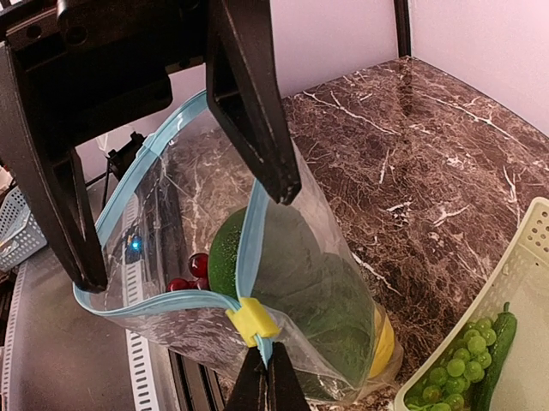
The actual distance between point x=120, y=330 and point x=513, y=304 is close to 54 cm.
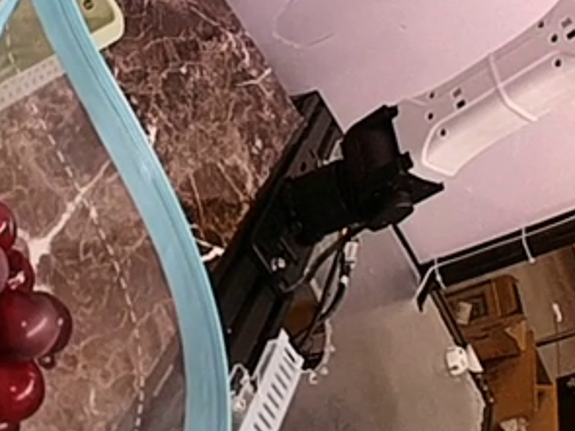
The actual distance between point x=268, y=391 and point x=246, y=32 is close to 39 cm.
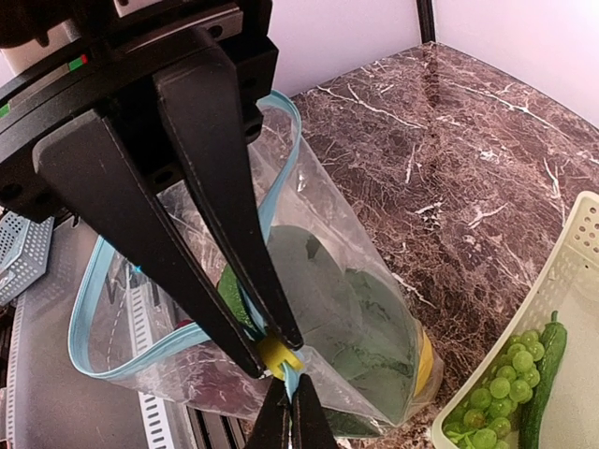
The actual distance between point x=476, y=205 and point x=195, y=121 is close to 40 cm.
